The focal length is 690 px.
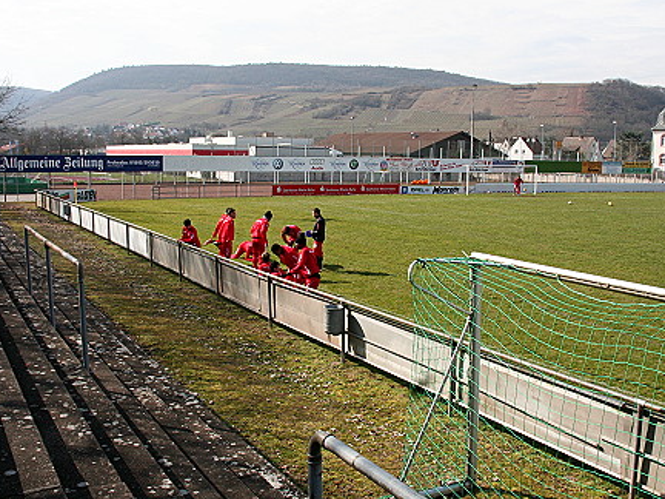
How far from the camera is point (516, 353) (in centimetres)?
936

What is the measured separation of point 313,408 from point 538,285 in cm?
643

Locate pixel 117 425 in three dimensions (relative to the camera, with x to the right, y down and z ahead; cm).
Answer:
(-178, 146, 567)

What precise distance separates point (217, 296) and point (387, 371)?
18.5 ft

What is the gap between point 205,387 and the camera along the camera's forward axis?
8.06 metres

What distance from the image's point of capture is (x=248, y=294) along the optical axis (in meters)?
12.1

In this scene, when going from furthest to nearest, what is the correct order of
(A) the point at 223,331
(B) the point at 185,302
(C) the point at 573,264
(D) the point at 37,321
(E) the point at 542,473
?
(C) the point at 573,264 > (B) the point at 185,302 > (A) the point at 223,331 > (D) the point at 37,321 > (E) the point at 542,473

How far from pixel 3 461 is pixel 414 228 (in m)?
23.0

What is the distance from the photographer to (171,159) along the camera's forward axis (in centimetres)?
4840

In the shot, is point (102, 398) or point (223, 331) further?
point (223, 331)

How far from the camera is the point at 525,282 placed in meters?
12.8

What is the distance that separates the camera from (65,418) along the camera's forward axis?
541 cm

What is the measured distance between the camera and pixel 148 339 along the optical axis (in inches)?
397

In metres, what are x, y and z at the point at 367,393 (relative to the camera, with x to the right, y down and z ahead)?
(0.40, 1.67, 8.02)

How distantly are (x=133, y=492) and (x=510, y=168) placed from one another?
59.6 meters

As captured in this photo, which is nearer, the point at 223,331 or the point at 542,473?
the point at 542,473

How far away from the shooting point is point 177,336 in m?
10.3

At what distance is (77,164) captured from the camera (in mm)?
44813

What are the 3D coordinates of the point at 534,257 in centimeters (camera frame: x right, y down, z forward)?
(542, 23, 1868)

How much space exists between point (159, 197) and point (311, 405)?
41.5 m

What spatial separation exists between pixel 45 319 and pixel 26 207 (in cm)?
3128

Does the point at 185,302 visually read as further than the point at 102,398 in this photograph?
Yes

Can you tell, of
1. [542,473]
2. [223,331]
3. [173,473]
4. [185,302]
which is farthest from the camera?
[185,302]
